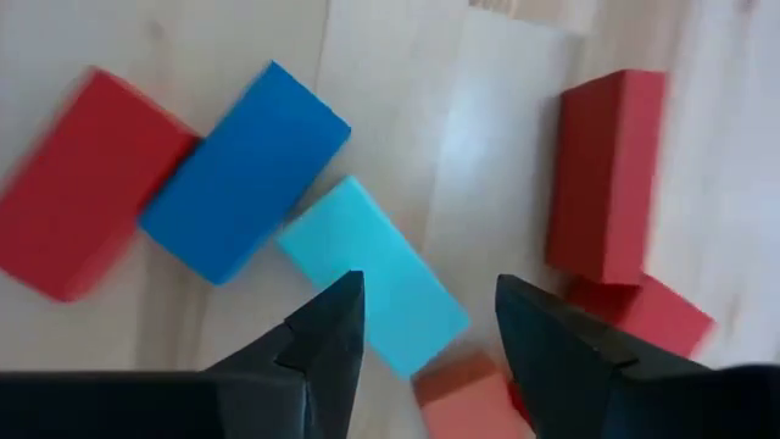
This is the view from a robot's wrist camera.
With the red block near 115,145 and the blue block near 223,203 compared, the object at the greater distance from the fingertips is the red block.
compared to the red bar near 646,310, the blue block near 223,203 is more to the left in this shot.
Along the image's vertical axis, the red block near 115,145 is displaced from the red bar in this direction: up.
